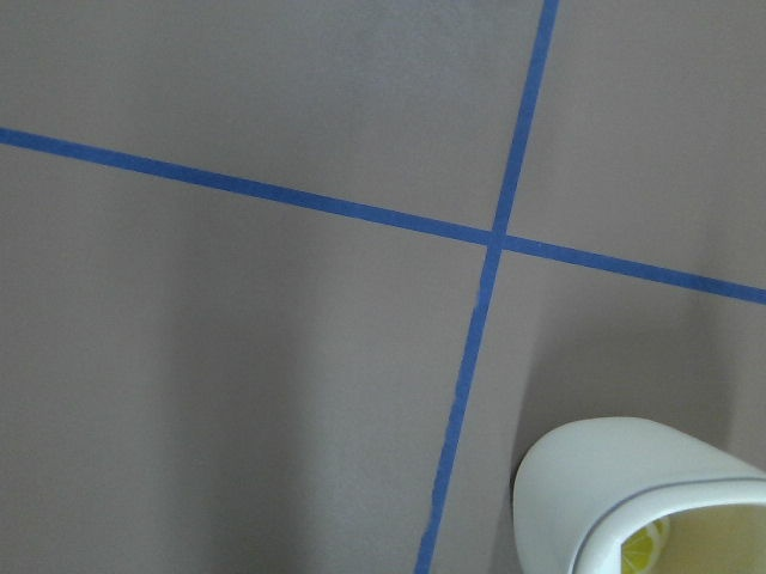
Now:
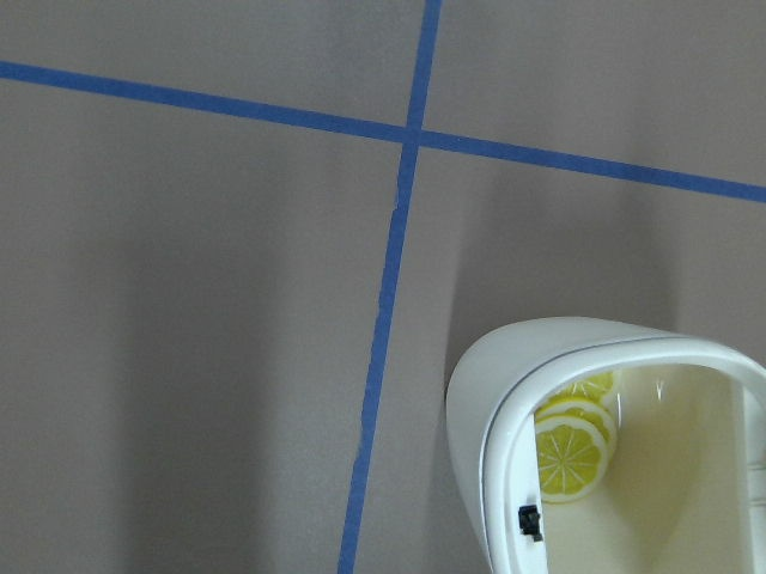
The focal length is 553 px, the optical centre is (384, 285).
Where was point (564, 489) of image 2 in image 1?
out of view
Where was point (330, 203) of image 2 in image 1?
[417, 298]
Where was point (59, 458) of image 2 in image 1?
[154, 516]
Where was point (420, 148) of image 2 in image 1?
[503, 252]
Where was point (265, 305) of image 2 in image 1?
[350, 388]
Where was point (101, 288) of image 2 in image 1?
[202, 365]
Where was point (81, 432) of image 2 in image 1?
[176, 494]
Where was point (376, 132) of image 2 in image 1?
[463, 234]
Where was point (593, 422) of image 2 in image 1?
hidden
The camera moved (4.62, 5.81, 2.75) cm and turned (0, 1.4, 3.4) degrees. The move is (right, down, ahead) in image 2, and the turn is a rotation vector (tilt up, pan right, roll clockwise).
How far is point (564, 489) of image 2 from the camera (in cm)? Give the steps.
Same point in image 1: out of view, so can't triangulate
Depth by eye ≈ 34.9 cm
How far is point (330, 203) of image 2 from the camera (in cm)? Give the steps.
Same point in image 1: (417, 298)
Lens distortion: small
Without the rotation = (417, 298) rotated by (0, -1.4, -3.4) degrees = (404, 296)
Parallax in y = 296 - 203 = 93 px
Pixels from centre = 296 - 285 = 11 px
Depth = (focal length * move down - pixels from centre * move ahead) / parallax = (553 * 5.81 - 11 * 2.75) / 93 = (3212.93 - 30.25) / 93 = 3182.68 / 93 = 34.2 cm
